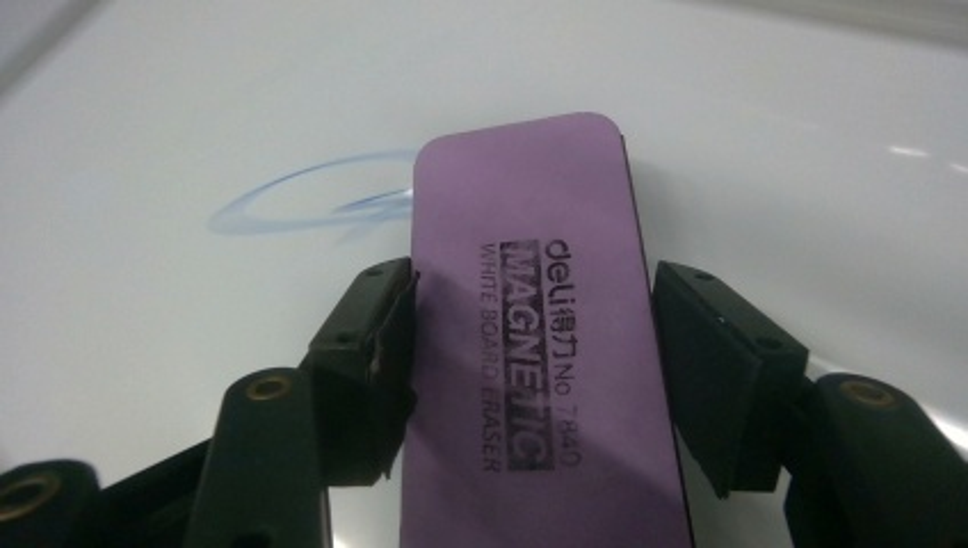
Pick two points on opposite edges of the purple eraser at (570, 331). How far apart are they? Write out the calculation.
Actual span ≈ 4.1 cm
Edges: (418, 331), (654, 331)
Span in pixels = 654 - 418 = 236 px
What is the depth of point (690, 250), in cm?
12.8
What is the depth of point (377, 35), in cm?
18.6
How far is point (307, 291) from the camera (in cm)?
14.8
